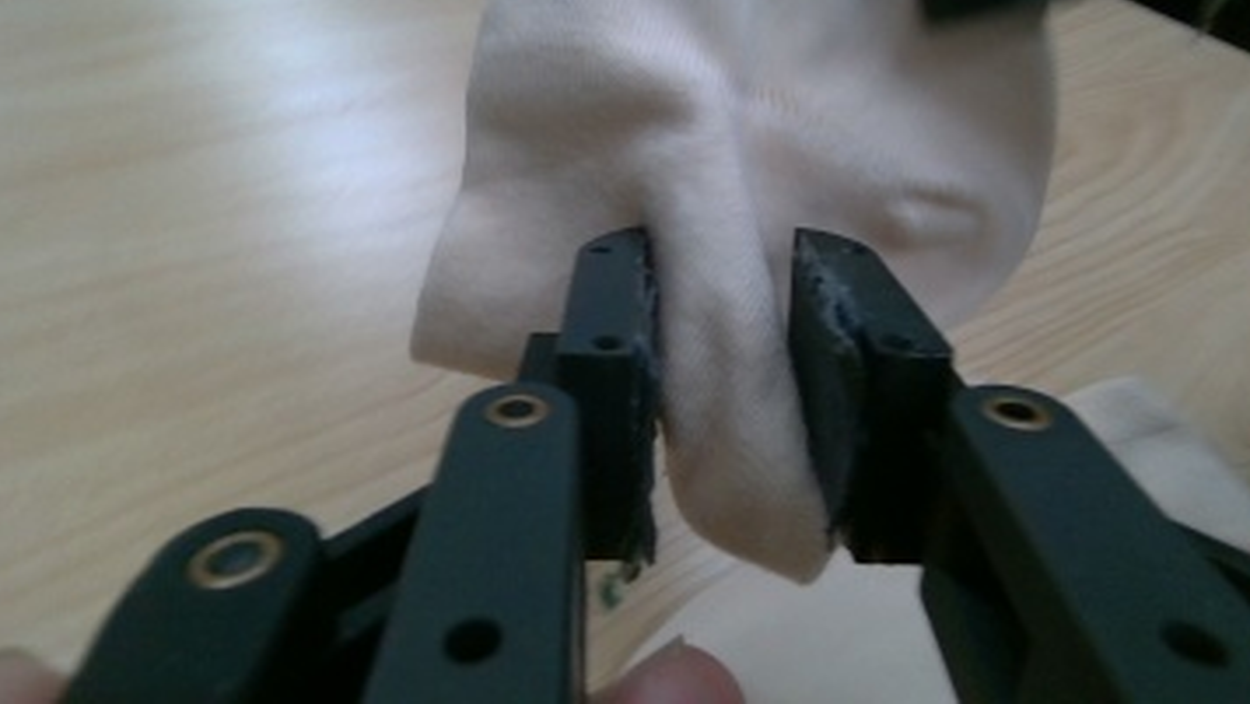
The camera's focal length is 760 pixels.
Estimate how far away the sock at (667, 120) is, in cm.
11.2
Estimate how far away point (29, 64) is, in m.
0.288
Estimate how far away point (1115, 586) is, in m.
0.051
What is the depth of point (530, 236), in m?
0.108
